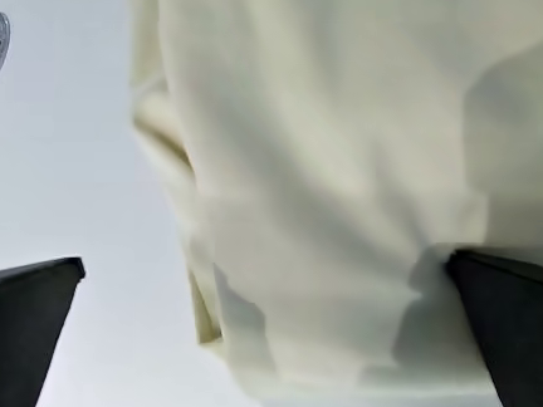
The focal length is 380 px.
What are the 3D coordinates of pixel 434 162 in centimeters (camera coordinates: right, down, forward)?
(4.2, -1.0, 9.8)

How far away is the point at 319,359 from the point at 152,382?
75 millimetres

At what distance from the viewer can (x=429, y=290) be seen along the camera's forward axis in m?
0.085

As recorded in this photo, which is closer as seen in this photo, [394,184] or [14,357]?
[14,357]

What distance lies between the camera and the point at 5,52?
0.271 metres

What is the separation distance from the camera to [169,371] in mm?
136

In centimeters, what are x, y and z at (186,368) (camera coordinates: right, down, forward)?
(-3.1, 5.9, 13.2)

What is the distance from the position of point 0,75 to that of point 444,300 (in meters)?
0.296

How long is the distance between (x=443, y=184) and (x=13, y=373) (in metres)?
0.104

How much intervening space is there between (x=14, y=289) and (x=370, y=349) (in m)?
0.078

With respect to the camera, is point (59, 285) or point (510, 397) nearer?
point (510, 397)

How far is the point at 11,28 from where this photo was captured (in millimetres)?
276

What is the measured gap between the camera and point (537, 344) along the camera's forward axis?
61 mm

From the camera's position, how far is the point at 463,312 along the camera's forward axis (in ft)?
0.264

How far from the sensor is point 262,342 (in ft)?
0.365

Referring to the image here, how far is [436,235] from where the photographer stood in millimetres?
95

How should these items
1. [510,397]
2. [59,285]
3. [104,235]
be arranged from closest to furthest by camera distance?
[510,397] < [59,285] < [104,235]

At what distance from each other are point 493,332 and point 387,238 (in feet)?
0.111

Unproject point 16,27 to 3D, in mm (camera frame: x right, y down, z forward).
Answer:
(-163, -111, 273)

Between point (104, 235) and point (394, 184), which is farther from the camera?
point (104, 235)

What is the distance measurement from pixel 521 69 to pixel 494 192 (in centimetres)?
3.0

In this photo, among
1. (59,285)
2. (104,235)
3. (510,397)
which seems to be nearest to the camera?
(510,397)

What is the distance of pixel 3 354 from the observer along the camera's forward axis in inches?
2.78
